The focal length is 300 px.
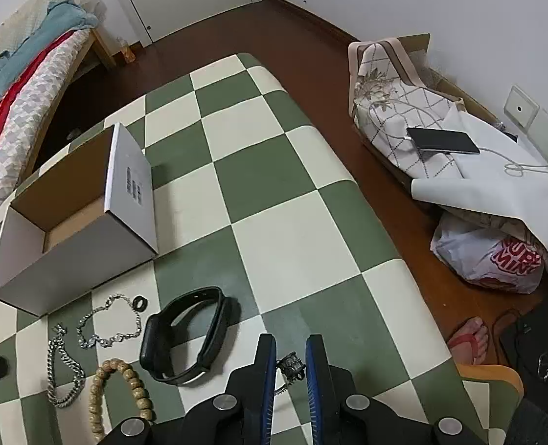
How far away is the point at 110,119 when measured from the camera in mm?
396

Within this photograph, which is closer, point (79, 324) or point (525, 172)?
point (79, 324)

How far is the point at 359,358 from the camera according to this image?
167mm

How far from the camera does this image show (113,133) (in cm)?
25.4

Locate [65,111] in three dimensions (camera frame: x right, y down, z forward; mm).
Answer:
(-1400, -809, 1592)

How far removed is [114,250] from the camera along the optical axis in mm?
214

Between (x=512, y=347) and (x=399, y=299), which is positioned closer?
(x=399, y=299)

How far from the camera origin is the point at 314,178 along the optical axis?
0.806 ft

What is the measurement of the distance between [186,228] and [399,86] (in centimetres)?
64.7

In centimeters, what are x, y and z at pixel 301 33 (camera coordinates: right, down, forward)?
(12.6, -99.3, 134.1)

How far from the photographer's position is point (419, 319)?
17.1cm

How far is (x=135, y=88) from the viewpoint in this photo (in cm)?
140.6

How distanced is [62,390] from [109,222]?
0.167 metres

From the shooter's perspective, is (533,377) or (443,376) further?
(533,377)

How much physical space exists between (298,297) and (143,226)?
0.442 ft

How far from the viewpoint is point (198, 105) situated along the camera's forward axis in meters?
0.345

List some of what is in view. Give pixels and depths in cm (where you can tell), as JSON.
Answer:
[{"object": "thin silver bracelet", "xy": [109, 321]}, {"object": "wooden bead bracelet", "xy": [121, 399]}, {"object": "black watch band", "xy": [190, 335]}, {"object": "open cardboard box", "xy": [72, 237], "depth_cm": 18.6}, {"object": "small silver pendant", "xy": [292, 367], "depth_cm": 13.3}, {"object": "heavy silver curb chain", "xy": [62, 374]}]

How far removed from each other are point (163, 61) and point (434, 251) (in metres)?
1.699
